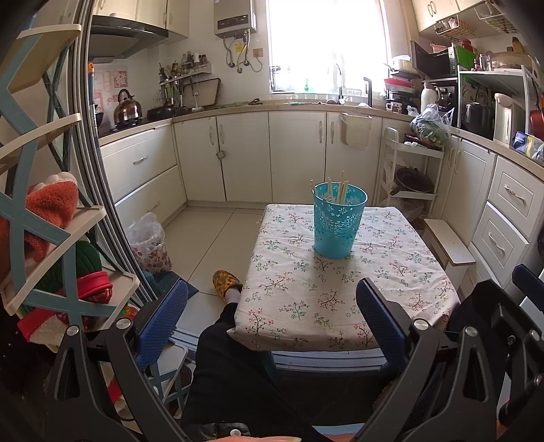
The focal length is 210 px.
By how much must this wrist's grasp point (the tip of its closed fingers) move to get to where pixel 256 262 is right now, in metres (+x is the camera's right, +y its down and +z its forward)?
(-0.035, 0.066, 0.368)

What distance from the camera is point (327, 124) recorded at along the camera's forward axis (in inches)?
46.48

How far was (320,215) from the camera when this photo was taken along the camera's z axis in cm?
46.2

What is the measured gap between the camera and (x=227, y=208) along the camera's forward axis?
166.0 centimetres

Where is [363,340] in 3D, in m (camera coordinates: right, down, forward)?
(0.165, 0.212, 0.301)

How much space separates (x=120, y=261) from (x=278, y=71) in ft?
6.013

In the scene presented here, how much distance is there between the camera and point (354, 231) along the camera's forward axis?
46.0 centimetres

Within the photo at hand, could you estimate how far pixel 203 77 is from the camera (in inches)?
60.55

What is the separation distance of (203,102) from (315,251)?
67.06 inches

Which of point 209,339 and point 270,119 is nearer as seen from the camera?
point 209,339

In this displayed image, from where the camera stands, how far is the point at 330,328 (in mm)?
329

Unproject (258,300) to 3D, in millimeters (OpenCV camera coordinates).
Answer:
(-24, 159, 398)

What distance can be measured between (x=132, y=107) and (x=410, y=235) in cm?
178.7

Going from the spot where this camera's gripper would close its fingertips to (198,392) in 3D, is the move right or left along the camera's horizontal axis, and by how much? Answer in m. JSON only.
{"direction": "left", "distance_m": 0.115}

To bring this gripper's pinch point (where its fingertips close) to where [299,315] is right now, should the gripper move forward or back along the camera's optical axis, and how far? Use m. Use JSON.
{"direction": "forward", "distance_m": 0.232}

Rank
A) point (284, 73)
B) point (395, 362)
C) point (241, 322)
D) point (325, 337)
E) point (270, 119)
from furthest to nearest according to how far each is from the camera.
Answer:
1. point (284, 73)
2. point (270, 119)
3. point (241, 322)
4. point (325, 337)
5. point (395, 362)

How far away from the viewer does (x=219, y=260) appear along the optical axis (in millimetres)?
1155

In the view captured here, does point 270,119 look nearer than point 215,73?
Yes

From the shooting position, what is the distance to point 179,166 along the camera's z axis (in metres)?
1.514

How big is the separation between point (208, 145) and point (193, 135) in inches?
5.67

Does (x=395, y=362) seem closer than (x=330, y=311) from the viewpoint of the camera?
Yes

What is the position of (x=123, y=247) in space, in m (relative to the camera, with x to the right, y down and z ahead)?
(-0.440, 0.079, 0.512)

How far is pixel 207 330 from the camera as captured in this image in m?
0.386

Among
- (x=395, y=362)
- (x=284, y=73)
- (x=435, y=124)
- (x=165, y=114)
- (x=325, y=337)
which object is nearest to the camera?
(x=395, y=362)

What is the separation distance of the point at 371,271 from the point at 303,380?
46.7 centimetres

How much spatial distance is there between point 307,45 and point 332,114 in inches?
35.77

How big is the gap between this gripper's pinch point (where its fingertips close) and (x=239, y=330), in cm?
27.2
